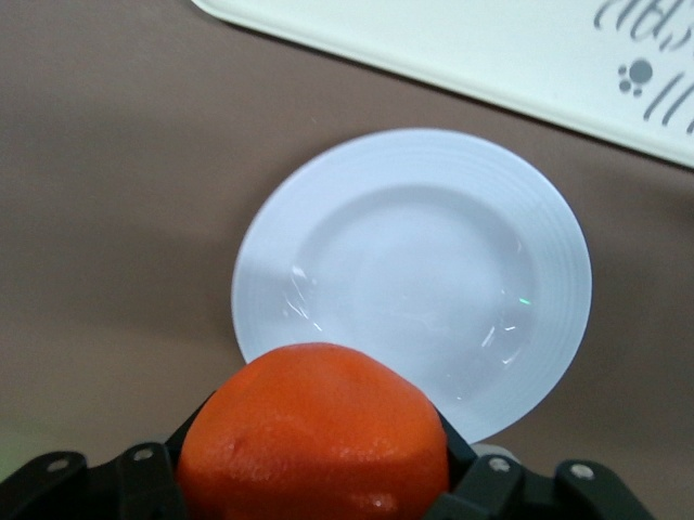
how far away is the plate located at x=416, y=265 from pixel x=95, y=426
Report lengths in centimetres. 27.9 cm
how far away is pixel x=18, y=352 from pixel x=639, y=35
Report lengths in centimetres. 45.4 cm
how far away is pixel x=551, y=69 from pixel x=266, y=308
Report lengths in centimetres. 21.9 cm
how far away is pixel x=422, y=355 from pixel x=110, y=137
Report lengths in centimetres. 24.7 cm
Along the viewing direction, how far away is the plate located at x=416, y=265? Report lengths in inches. 10.8 in
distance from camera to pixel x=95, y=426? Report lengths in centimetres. 32.7 cm
